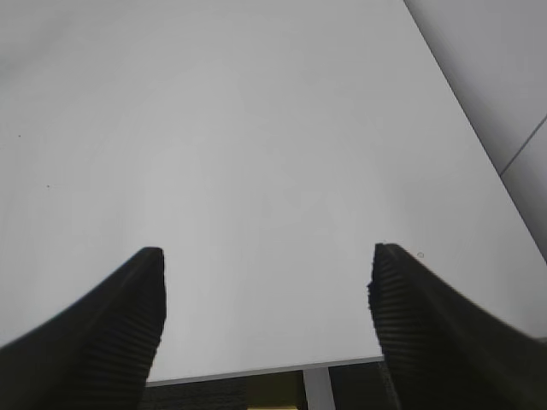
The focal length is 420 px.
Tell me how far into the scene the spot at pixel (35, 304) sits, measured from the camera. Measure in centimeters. 34.6 cm
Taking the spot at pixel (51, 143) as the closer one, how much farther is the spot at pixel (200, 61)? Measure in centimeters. 9.3 cm
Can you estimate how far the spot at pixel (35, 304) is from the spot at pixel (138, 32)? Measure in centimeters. 37.2 cm
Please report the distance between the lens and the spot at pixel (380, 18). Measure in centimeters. 62.0 cm
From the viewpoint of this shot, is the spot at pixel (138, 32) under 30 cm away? no
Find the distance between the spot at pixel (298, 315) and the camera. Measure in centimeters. 35.4 cm
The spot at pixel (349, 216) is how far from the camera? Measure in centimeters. 41.4 cm
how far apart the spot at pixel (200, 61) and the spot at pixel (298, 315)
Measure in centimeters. 34.7 cm
